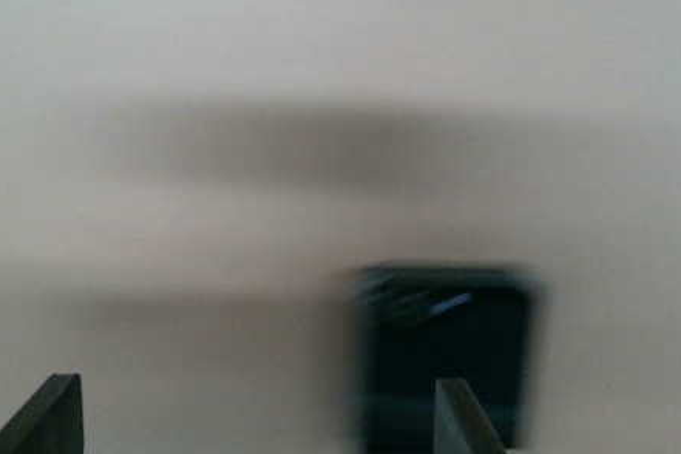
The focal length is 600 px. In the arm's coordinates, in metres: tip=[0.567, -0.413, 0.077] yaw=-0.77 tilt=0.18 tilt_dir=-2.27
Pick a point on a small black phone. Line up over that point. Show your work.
Small black phone: at (445, 362)
Going straight down, the gripper lands at: (269, 265)
Offset right in the picture ≈ 0.067 m
Offset up in the picture ≈ -0.034 m
Picture right, in the arm's axes = (cos(yaw), sin(yaw)) = (cos(-0.77), sin(-0.77)) = (0.718, -0.696)
Picture up, in the arm's axes = (-sin(yaw), cos(yaw)) = (0.696, 0.718)
Move = offset right * picture right + offset up * picture up = 0.067 * (0.718, -0.696) + (-0.034) * (0.696, 0.718) = (0.024, -0.071) m
New position = tip + move = (0.567, -0.413) + (0.024, -0.071) = (0.591, -0.484) m
Distance to move = sqrt(0.024^2 + (-0.071)^2) = 0.075 m
Lined up already (within 0.02 m)? 0.075 >= 0.02, so no
